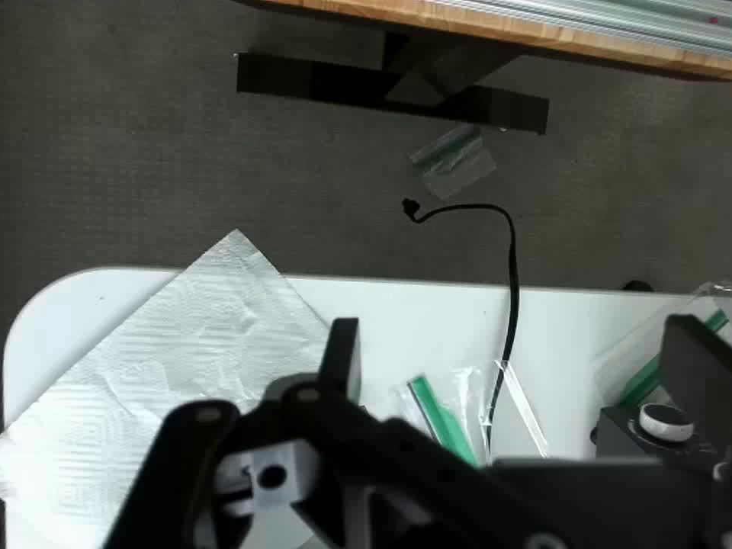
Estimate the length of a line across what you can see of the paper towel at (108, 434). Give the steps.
Actual size ≈ 27.6 cm
Edge pixels: (6, 518), (291, 285)
Size in pixels = √((291 − 6)² + (518 − 285)²) = 368 px
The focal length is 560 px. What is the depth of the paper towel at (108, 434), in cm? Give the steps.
Depth = focal length × actual size / size in pixels = 560 × 27.6 / 368 = 42.0 cm
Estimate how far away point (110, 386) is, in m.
0.427
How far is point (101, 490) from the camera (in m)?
0.429
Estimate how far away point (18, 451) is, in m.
0.423
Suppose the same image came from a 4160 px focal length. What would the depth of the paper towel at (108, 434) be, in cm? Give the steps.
Depth = focal length × actual size / size in pixels = 4160 × 27.6 / 368 = 312.0 cm
